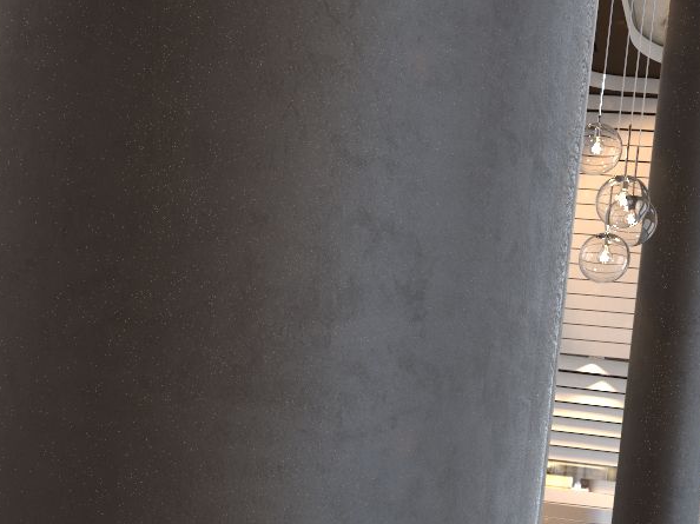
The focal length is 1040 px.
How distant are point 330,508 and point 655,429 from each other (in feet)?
14.4

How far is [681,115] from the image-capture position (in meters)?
4.85

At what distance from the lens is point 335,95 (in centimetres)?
47

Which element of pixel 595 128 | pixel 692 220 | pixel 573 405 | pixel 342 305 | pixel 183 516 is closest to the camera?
pixel 183 516

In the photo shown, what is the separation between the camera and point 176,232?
450 millimetres

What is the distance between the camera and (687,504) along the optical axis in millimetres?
4498

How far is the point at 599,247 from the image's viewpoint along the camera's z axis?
3.56 m

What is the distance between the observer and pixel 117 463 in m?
0.43

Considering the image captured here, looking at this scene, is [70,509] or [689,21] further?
[689,21]

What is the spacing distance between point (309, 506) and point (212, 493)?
0.14 feet

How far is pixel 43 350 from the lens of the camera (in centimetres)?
45

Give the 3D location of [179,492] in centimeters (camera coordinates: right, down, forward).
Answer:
(-7, 10, 43)

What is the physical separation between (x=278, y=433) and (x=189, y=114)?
0.47ft

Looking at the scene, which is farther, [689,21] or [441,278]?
[689,21]

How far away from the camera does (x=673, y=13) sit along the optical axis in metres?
5.04

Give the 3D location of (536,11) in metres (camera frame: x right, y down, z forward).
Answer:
(0.09, -0.12, 0.53)

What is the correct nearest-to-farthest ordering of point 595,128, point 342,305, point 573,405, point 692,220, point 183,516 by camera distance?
point 183,516, point 342,305, point 595,128, point 692,220, point 573,405

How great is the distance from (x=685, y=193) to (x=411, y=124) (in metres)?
4.52

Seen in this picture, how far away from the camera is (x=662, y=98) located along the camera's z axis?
497 centimetres

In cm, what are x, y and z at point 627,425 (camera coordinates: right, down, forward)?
(124, 73, 468)

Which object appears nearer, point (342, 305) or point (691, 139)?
point (342, 305)

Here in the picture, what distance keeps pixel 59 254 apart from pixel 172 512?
0.12 meters

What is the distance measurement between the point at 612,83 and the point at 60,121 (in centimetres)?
1289
